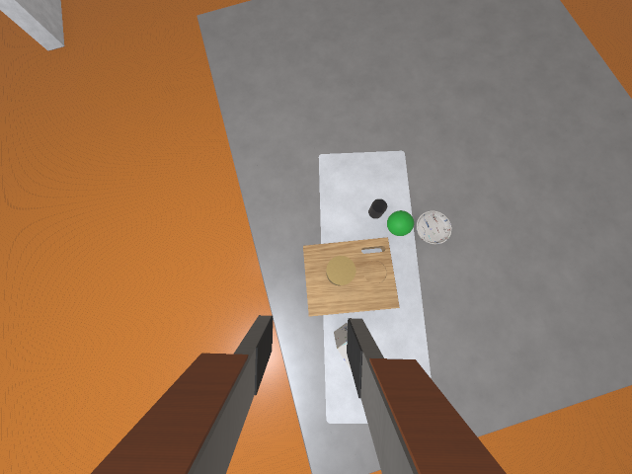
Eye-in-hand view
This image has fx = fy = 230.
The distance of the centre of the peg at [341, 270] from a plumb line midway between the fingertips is 6.9 cm.
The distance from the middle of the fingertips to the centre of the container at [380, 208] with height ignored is 23.7 cm.
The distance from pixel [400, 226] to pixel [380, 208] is 7.5 cm.
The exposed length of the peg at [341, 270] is 6.8 cm.
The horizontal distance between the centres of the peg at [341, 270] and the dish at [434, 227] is 23.7 cm.
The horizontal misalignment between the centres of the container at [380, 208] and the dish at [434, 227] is 13.1 cm.
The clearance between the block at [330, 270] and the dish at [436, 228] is 7.3 cm.
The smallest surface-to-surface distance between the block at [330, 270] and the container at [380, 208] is 5.1 cm.
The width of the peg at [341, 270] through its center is 5.4 cm.
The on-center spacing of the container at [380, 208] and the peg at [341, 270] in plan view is 16.8 cm.
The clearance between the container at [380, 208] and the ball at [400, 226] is 1.3 cm.
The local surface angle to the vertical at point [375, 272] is 90 degrees.
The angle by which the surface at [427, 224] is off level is 0 degrees.
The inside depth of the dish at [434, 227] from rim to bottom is 1.1 cm.
